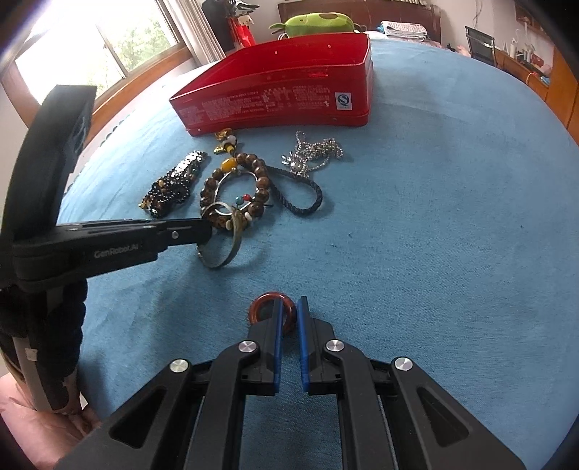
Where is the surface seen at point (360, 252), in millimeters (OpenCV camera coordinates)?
(46, 4, 137)

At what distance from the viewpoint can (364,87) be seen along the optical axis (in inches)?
6.17

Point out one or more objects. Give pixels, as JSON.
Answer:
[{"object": "small amber-red ring", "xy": [256, 306]}]

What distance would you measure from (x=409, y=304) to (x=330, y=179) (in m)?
0.110

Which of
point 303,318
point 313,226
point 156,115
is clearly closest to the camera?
point 303,318

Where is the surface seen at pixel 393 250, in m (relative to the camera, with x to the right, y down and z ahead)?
(0.067, 0.002, 0.132)

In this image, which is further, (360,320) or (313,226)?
(313,226)

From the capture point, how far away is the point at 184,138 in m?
0.275

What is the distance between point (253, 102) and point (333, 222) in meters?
0.161

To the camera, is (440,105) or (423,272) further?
(440,105)

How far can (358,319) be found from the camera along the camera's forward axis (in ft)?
0.390

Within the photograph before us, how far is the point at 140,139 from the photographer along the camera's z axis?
0.351 meters

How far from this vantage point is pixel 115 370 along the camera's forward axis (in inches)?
5.26

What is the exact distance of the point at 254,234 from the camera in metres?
0.163

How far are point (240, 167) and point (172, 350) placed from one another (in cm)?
17.1

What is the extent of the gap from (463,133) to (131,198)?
41.5cm

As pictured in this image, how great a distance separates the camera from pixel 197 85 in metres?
0.255

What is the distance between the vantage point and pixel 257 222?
0.548 feet
